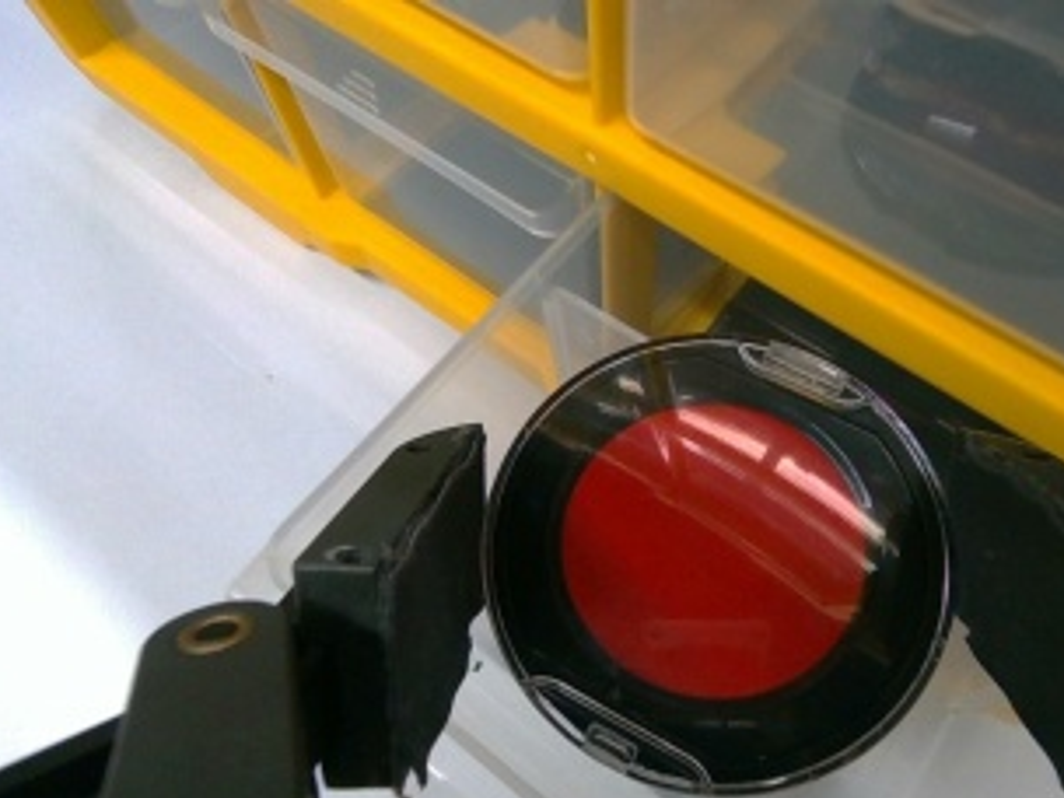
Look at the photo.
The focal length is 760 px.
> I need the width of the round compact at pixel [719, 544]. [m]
Approximately 0.050 m.
